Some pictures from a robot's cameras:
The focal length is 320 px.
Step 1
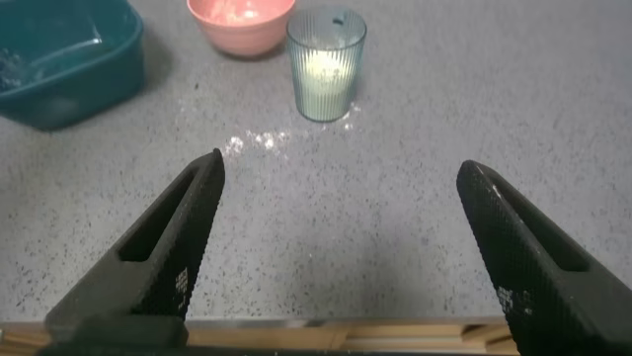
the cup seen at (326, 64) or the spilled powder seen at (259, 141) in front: the cup
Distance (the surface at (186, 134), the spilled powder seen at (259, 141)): 3.6 inches
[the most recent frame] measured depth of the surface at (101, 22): 18.0 inches
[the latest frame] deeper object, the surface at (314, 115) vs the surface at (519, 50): the surface at (519, 50)
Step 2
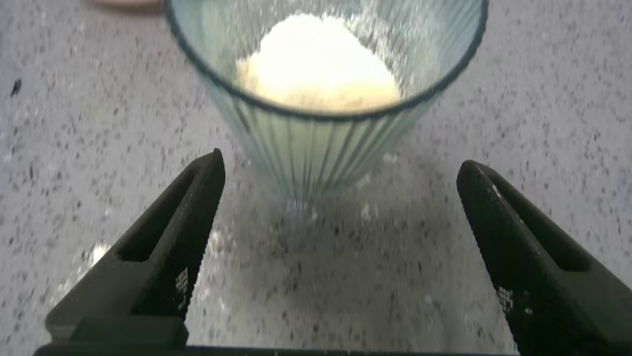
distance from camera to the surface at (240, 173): 7.1 inches
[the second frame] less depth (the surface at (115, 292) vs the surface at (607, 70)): the surface at (115, 292)
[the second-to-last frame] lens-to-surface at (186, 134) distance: 15.5 inches
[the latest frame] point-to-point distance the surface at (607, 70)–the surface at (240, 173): 9.8 inches
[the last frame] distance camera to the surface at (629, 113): 8.0 inches
